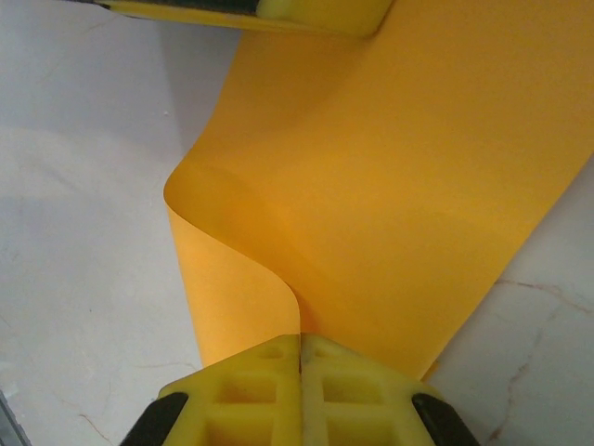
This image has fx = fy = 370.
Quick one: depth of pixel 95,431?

18.4 centimeters

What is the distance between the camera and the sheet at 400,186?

8.8 centimeters

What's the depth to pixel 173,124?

13.6 centimeters

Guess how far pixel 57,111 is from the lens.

18.7 centimeters

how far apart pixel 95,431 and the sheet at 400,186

19.6 centimeters

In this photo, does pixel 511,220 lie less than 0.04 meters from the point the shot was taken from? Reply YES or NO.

NO

